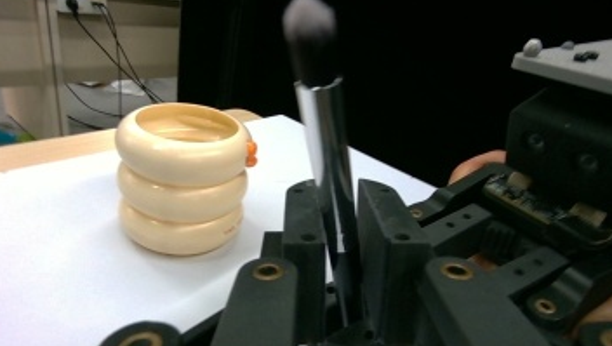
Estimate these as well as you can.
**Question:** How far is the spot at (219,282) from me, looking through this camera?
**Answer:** It's about 28.4 cm away.

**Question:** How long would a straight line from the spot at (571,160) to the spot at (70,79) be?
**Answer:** That's roughly 176.5 cm.

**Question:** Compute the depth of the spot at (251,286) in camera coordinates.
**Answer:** Its depth is about 6.4 cm.

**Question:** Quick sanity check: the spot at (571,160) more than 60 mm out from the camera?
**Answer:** Yep.

